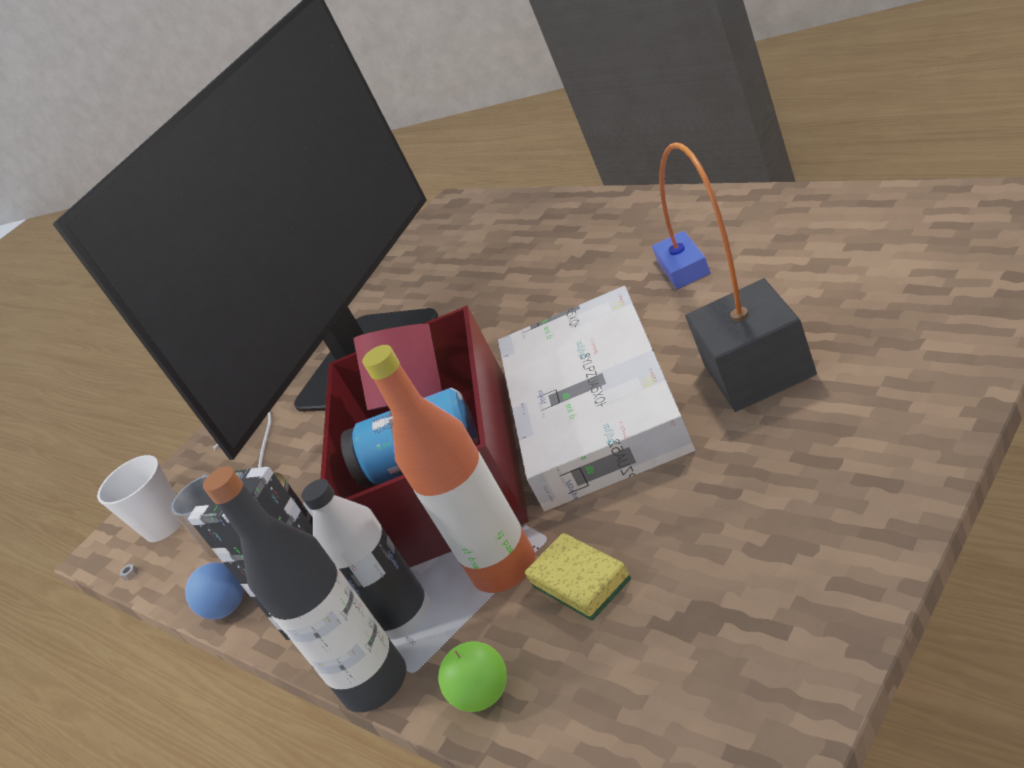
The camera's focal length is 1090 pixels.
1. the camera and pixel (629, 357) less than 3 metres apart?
yes
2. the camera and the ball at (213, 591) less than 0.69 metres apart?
no
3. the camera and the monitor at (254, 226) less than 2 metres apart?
yes
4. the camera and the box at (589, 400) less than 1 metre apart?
no
